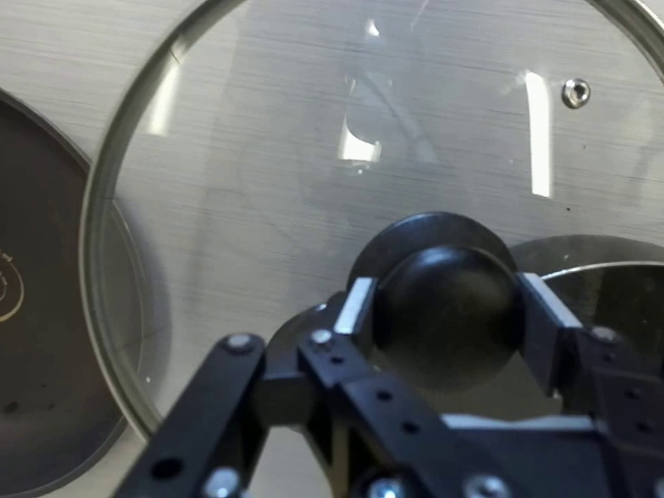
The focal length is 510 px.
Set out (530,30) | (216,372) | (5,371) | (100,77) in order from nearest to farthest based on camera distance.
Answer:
(216,372), (530,30), (100,77), (5,371)

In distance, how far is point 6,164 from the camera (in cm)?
37.8

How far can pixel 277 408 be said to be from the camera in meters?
0.12

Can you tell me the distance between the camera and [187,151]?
1.202 ft

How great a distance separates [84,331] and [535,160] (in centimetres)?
35.5

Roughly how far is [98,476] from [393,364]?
15.26 inches

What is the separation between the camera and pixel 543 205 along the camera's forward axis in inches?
13.25

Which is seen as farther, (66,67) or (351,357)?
(66,67)

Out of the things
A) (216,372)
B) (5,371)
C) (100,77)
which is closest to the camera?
(216,372)

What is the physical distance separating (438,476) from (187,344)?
1.153 ft

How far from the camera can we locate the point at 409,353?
0.15 m

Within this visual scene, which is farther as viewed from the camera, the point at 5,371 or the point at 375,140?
the point at 5,371

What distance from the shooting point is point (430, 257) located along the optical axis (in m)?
0.15

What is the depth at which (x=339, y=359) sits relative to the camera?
0.374 feet

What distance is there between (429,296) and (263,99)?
24.3cm

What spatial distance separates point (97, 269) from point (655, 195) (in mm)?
330

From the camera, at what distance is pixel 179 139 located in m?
0.36

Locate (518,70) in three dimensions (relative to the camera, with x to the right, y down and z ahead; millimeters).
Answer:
(120, -114, 322)

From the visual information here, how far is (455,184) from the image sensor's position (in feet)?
1.12

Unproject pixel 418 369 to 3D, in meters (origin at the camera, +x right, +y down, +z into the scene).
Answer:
(0.027, 0.037, 0.156)

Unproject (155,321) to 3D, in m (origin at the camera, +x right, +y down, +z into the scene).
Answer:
(-0.136, 0.057, 0.398)

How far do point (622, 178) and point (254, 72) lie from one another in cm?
25.4

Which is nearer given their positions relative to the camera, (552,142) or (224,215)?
(552,142)
